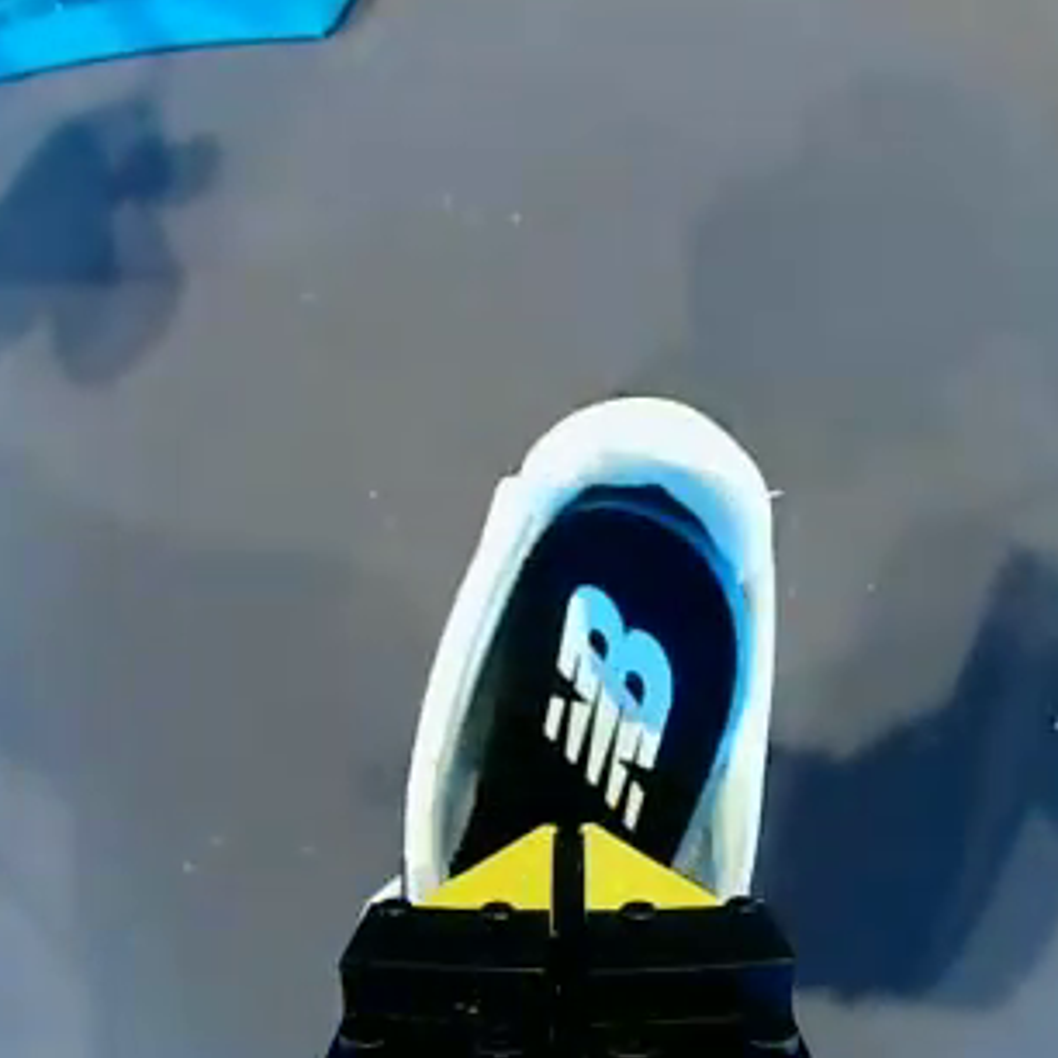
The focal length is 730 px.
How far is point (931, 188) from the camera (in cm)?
25.6
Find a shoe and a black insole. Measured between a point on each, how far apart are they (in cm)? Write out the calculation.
Shoe: pixel (603, 672), depth ≈ 14.9 cm
Black insole: pixel (634, 613), depth ≈ 14.4 cm
Gap across the image ≈ 1.4 cm
Depth gap = 14.9 - 14.4 = 0.5 cm
Distance = √(gap across the image² + depth gap²) = √(1.4² + 0.5²) = 1.5 cm
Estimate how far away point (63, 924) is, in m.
0.23
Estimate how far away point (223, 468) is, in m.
0.24
